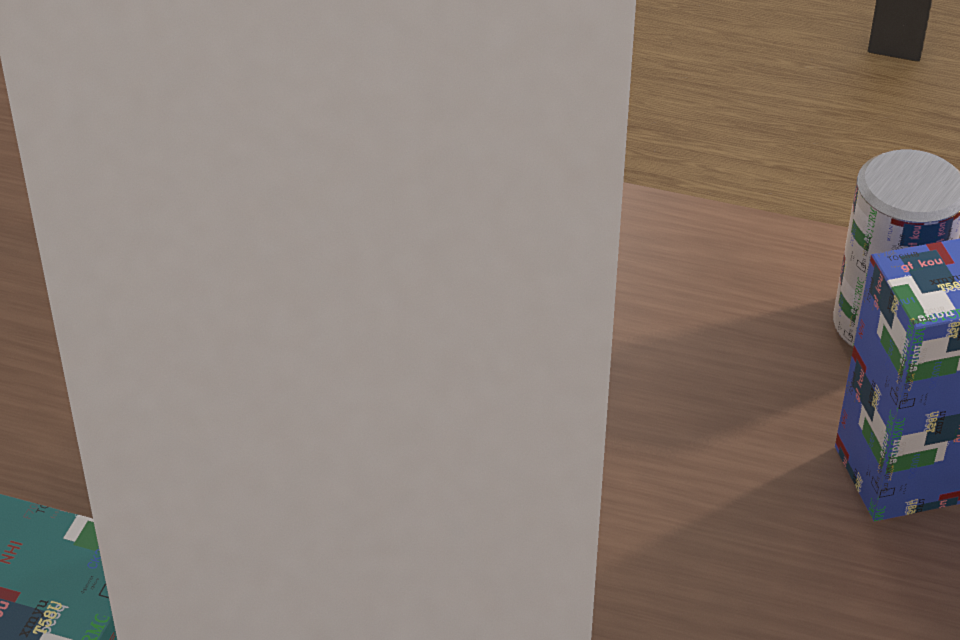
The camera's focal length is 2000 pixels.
**Say whether point column 241, row 518 sits closer to the lens than point column 922, row 62 does.**
yep

**i need the depth for point column 392, row 341
In cm, please.**
71.0

**Point column 441, row 314 closer than point column 857, row 304?**
yep

**How far are point column 241, row 518 and point column 922, row 62 from each other in cm?**
239.3

**Between point column 857, row 304 and point column 417, row 320, what's the distance in cm?**
59.2

**What is the depth value of point column 417, row 320 in cm?**
70.3

